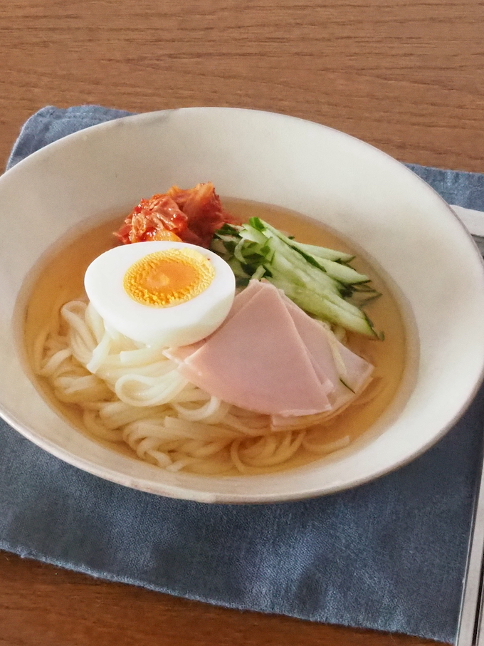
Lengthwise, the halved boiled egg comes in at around 54 millimetres.
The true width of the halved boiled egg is 37 millimetres.
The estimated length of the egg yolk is 34 millimetres.
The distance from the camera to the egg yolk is 332 millimetres.
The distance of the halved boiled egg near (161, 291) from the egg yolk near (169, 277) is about 7 millimetres.
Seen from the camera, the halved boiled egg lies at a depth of 329 millimetres.
